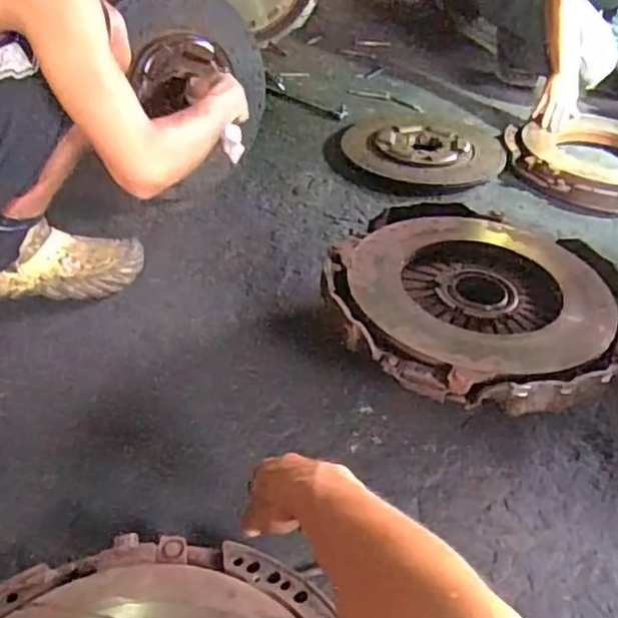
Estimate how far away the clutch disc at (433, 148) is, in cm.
155.3
